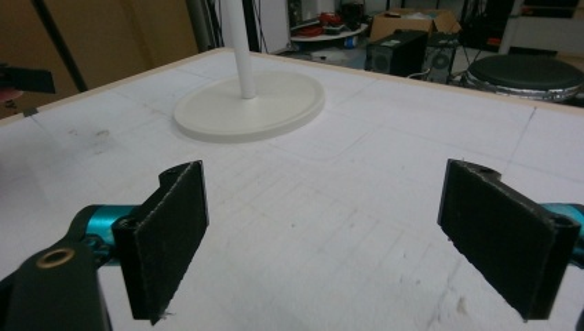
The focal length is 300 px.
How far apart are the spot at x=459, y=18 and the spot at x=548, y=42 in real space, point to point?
53.9 in.
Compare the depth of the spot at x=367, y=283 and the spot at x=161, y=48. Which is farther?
The spot at x=161, y=48.
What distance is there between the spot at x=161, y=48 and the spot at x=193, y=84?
68.6 in.
